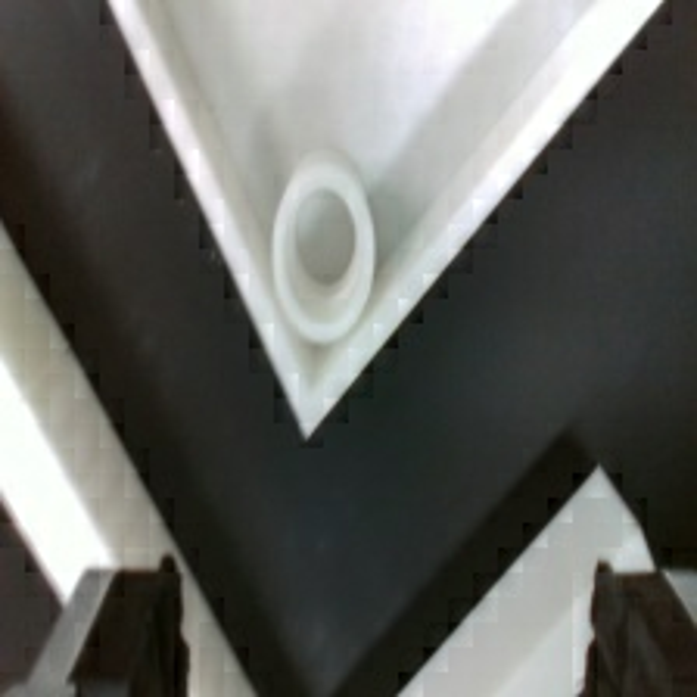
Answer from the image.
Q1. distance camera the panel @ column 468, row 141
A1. 17.8 centimeters

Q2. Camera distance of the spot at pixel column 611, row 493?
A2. 19.3 centimeters

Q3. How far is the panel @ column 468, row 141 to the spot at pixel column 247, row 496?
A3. 11.4 centimeters

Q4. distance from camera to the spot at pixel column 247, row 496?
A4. 19.6 centimeters

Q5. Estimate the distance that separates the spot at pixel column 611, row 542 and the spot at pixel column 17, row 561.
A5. 23.3 centimeters

